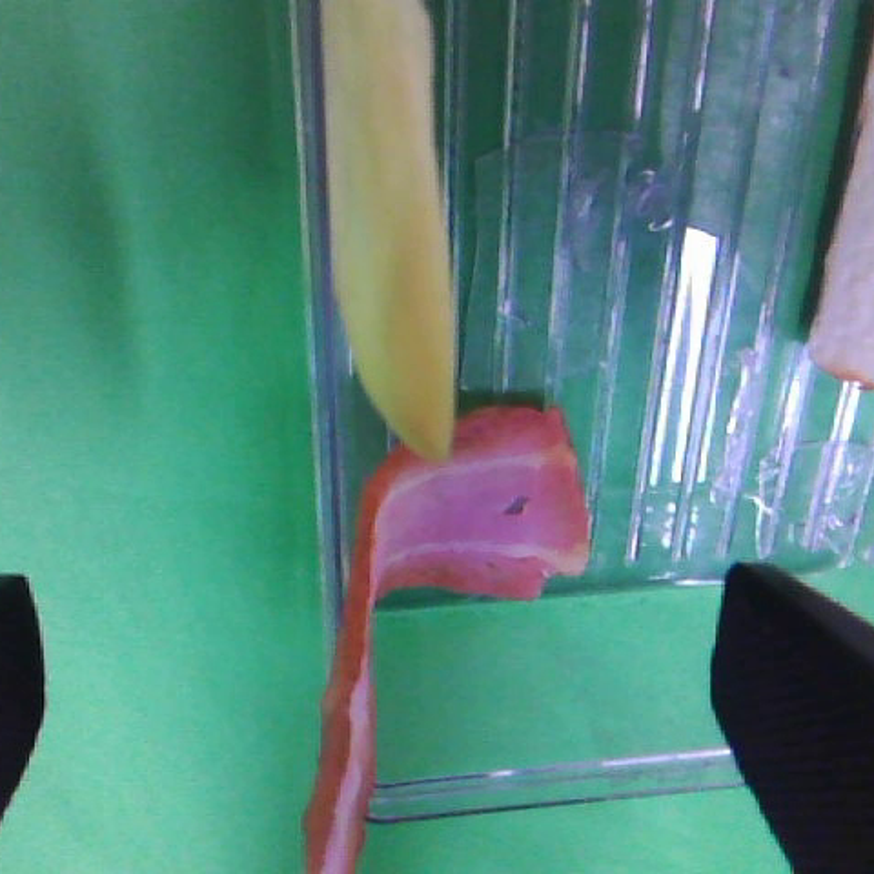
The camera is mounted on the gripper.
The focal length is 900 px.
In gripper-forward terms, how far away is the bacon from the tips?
approx. 73 millimetres
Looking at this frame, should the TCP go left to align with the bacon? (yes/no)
no
